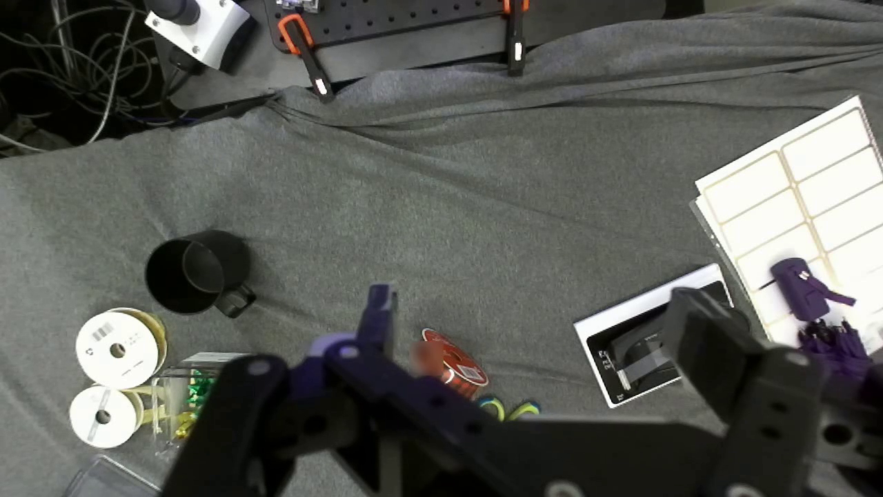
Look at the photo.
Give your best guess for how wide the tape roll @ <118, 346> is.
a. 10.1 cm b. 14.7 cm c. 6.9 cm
a
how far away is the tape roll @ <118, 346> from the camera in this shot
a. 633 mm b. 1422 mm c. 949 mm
a
